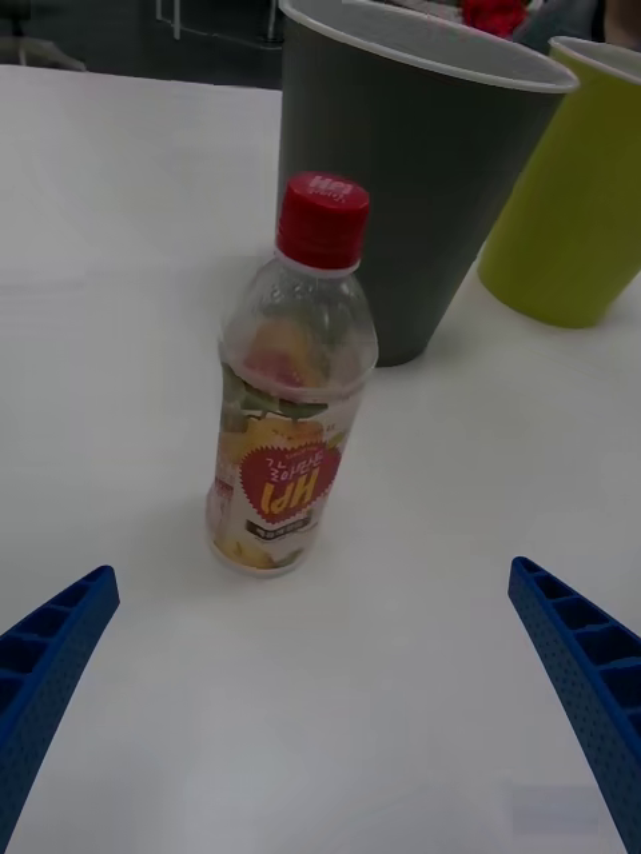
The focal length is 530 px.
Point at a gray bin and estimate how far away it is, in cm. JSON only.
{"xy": [407, 167], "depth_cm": 32.7}
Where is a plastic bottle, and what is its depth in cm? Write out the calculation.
Pixel: (289, 388)
Edge pixels: (219, 349), (361, 400)
Span in pixels = √((361 − 219)² + (400 − 349)²) = 151 px
Physical span ≈ 6.4 cm
Distance from the camera = focal length × physical span ÷ span in pixels = 530 × 6.4 ÷ 151 = 22.5 cm
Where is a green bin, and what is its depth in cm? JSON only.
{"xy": [568, 202], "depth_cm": 49.3}
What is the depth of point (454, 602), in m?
0.32
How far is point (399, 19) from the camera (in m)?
0.42
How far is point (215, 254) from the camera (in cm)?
53.6
